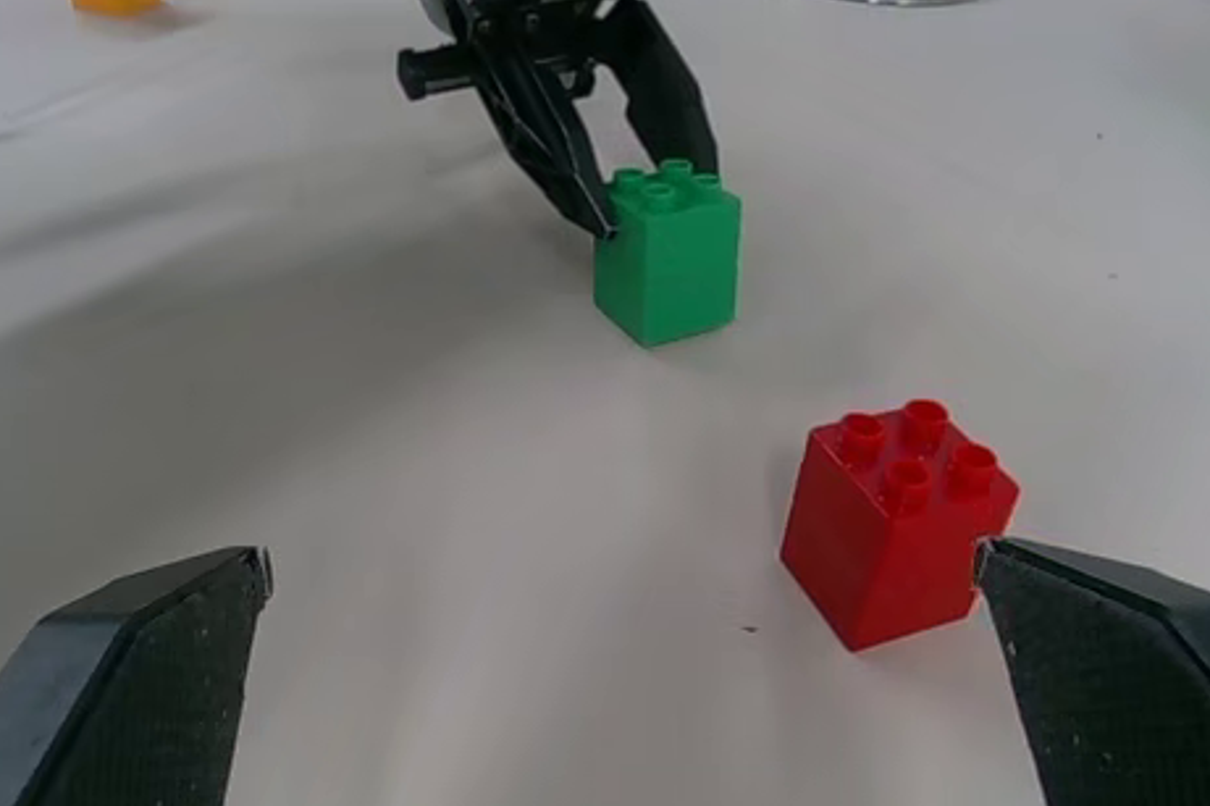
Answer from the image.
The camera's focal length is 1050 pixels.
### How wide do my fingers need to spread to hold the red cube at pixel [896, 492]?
5.2 cm, roughly.

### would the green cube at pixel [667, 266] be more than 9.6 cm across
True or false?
False

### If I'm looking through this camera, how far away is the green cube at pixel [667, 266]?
Close to 29.7 cm.

